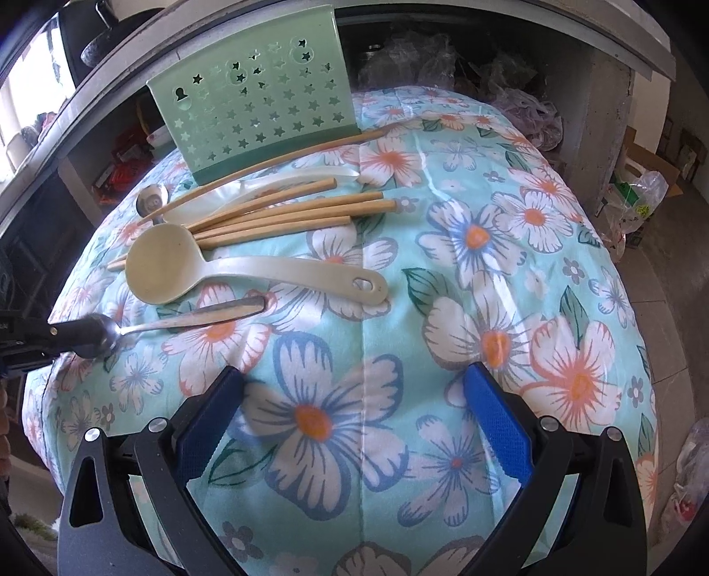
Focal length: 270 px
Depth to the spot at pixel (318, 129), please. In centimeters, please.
21.4 cm
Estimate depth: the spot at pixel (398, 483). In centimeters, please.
7.7 cm
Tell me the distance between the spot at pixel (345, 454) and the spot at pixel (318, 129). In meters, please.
0.244 m
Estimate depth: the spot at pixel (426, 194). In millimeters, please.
169 mm
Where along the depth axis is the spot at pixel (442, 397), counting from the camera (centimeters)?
9.7 cm
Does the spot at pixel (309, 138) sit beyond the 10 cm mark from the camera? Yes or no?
yes
